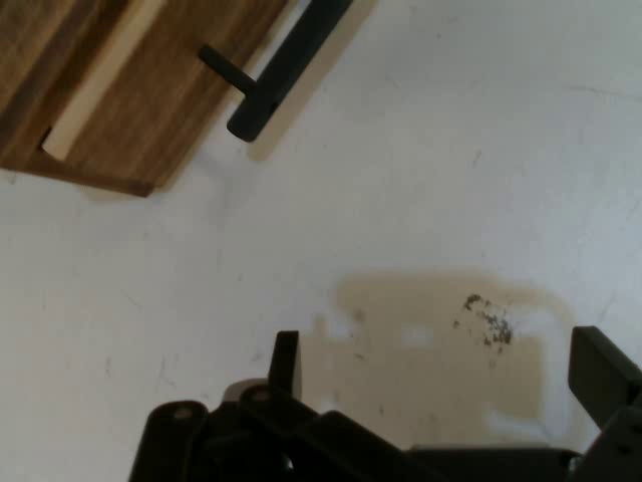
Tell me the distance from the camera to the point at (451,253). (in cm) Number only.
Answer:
37.5
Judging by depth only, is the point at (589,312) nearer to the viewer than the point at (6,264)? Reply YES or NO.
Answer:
YES.
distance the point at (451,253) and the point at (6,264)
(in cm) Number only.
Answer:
33.6
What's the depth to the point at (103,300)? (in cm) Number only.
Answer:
44.4
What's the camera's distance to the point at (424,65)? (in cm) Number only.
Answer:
38.8
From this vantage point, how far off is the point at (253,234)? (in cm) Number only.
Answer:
41.4
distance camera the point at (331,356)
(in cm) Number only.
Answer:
39.3
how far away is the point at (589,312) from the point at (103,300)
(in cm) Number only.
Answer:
32.5
